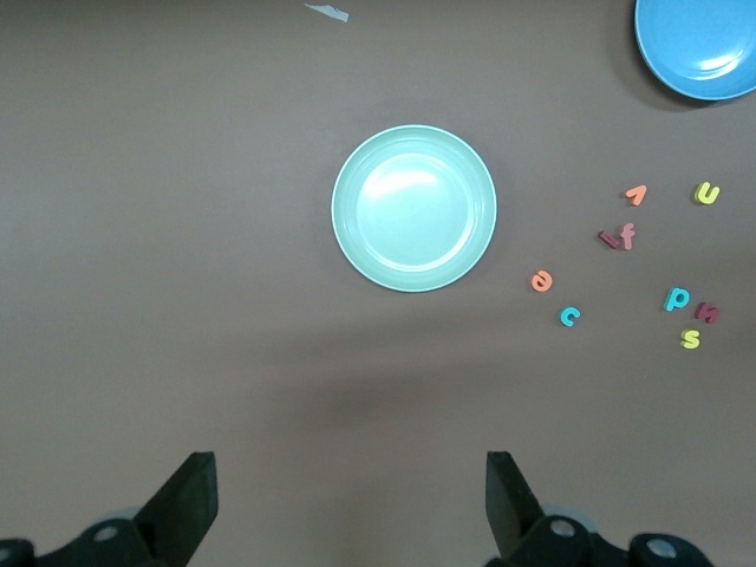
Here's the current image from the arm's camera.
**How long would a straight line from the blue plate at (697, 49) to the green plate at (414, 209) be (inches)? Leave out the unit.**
15.4

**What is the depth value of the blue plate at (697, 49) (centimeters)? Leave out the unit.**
54.6

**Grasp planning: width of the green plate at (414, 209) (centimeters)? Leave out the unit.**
19.8

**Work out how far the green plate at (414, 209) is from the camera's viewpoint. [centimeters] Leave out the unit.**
56.4

